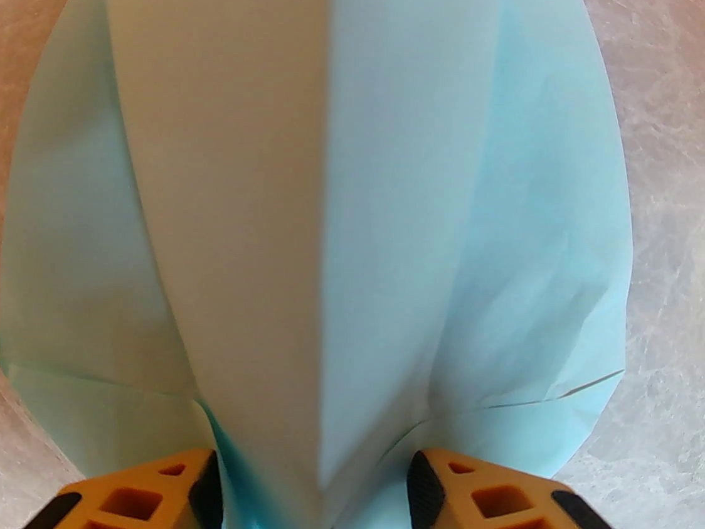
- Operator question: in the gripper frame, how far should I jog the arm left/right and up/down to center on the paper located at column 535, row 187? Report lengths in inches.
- 2.2 in right; 2.3 in up
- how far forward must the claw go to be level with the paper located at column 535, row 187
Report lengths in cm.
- 1.6 cm
